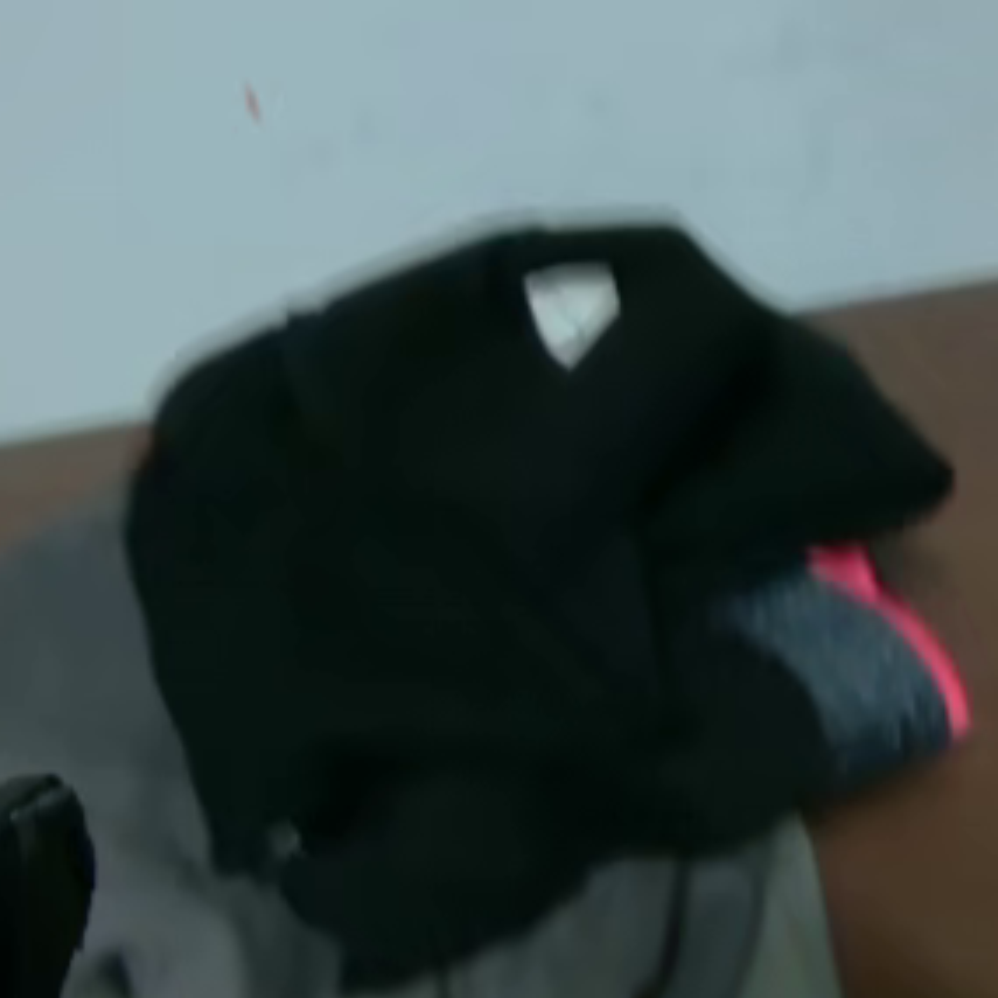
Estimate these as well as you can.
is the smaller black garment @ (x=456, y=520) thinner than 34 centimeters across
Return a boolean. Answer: True
